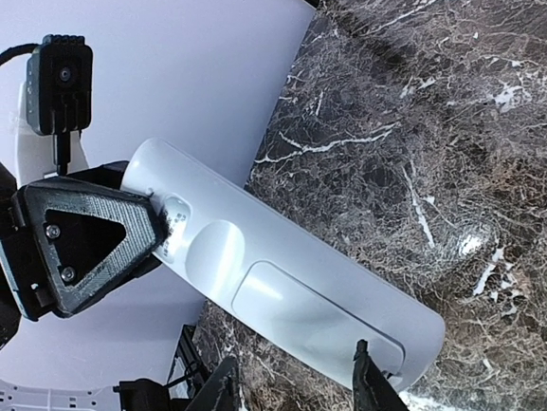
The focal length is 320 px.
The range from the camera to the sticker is 11 cm.
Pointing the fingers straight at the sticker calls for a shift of 4 cm left and 4 cm up.
